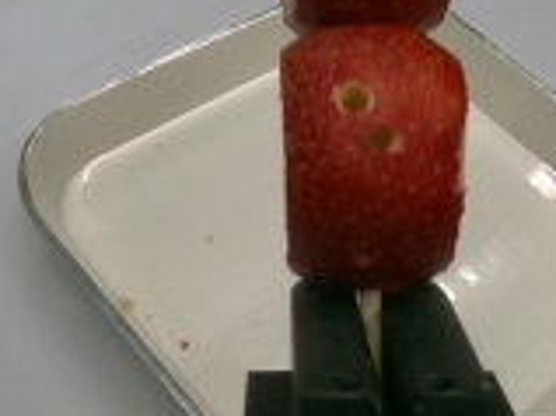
Question: What's the distance from my viewpoint to the spot at pixel (197, 228), in millimetres?
Answer: Somewhere near 209 millimeters.

Question: What's the distance from my viewpoint to the spot at pixel (148, 159), in millimetres?
Answer: Somewhere near 223 millimeters.

Question: What's the distance from my viewpoint to the spot at pixel (127, 106), in millimetres?
Answer: Somewhere near 222 millimeters.

Question: What's the distance from my viewpoint to the spot at pixel (379, 54), in millimetres?
Answer: Somewhere near 85 millimeters.

